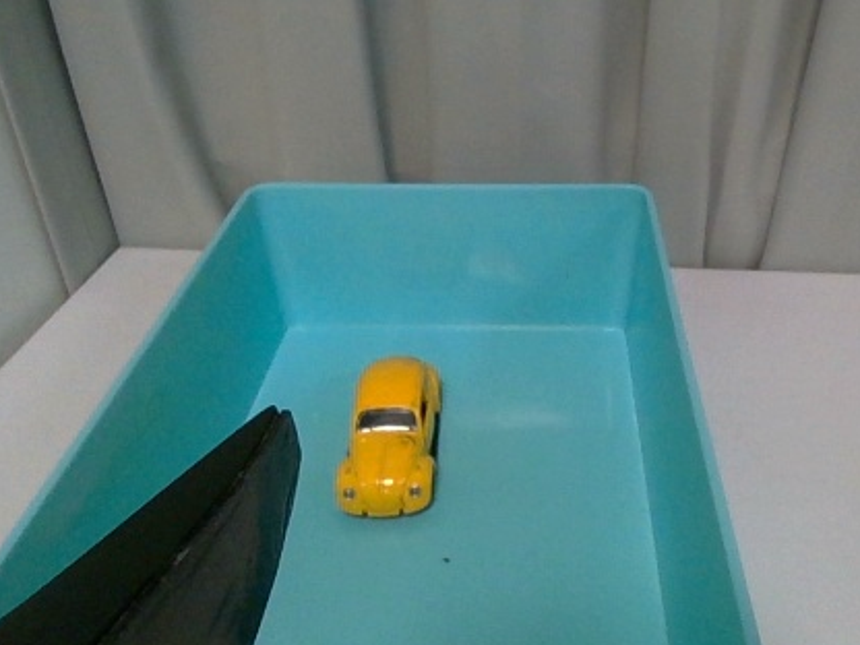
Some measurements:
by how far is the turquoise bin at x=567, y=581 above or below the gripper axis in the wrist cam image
25.0 cm down

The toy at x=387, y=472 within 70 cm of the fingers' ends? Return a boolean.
True

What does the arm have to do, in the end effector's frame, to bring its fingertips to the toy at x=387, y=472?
7.9 cm left, 21.3 cm down, 19.9 cm forward

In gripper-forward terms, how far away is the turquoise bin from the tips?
16.8 cm

